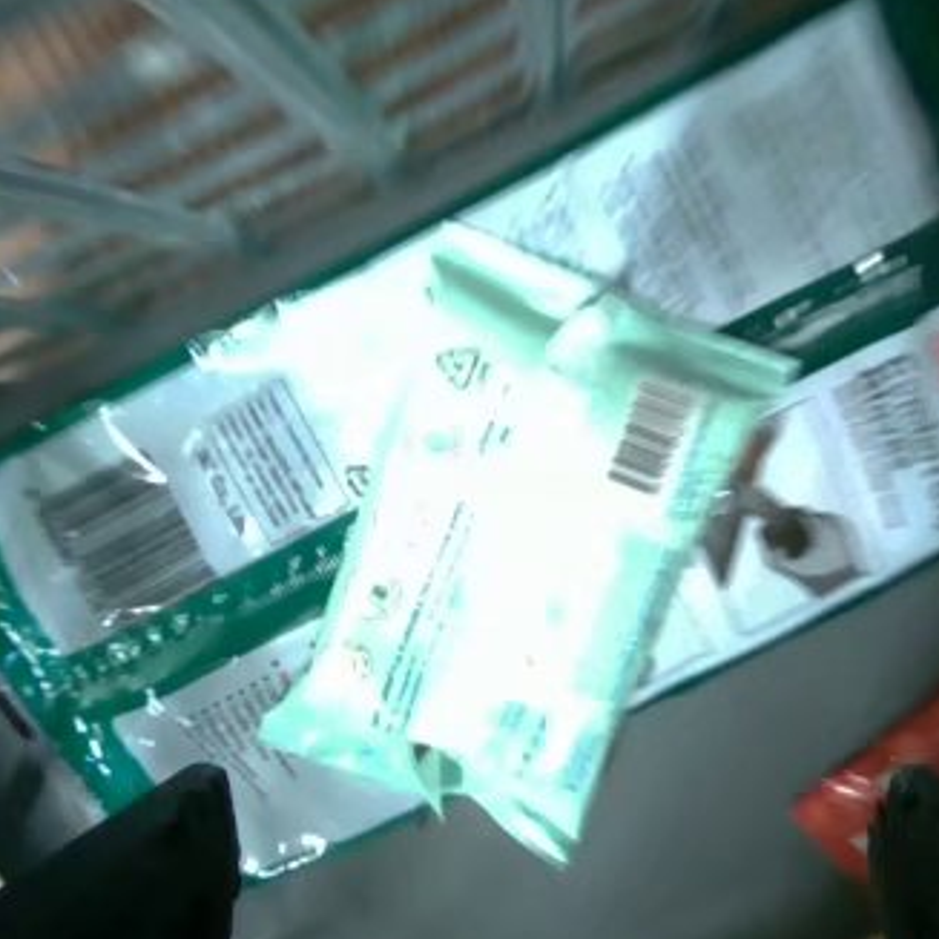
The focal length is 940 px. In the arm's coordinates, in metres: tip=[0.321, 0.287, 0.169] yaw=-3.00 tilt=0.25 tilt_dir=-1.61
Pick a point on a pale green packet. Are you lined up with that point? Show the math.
Pale green packet: pixel (555, 466)
Spot straight below the gripper: (524, 519)
Gap right in the picture ≈ 0.007 m
Gap up in the picture ≈ 0.012 m
Picture right, in the arm's axes = (cos(yaw), sin(yaw)) = (cos(-3.00), sin(-3.00)) = (-0.990, -0.141)
Picture up, in the arm's axes = (-sin(yaw), cos(yaw)) = (0.141, -0.990)
Move = gap right × picture right + gap up × picture up = 0.007 × (-0.990, -0.141) + 0.012 × (0.141, -0.990) = (-0.005, -0.013) m
New position = tip + move = (0.321, 0.287) + (-0.005, -0.013) = (0.316, 0.274) m
Length of the move = √((-0.005)² + (-0.013)²) = 0.014 m
Lined up (within 0.02 m)? 0.014 < 0.02, so yes
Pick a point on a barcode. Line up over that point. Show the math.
Barcode: pixel (664, 409)
Spot straight below the gripper: (524, 519)
Gap right in the picture ≈ 0.032 m
Gap up in the picture ≈ 0.026 m
Picture right, in the arm's axes = (cos(yaw), sin(yaw)) = (cos(-3.00), sin(-3.00)) = (-0.990, -0.141)
Picture up, in the arm's axes = (-sin(yaw), cos(yaw)) = (0.141, -0.990)
Move = gap right × picture right + gap up × picture up = 0.032 × (-0.990, -0.141) + 0.026 × (0.141, -0.990) = (-0.028, -0.030) m
New position = tip + move = (0.321, 0.287) + (-0.028, -0.030) = (0.293, 0.257) m
Length of the move = √((-0.028)² + (-0.030)²) = 0.041 m
Lined up to begin with (within 0.02 m)? 0.041 ≥ 0.02, so no
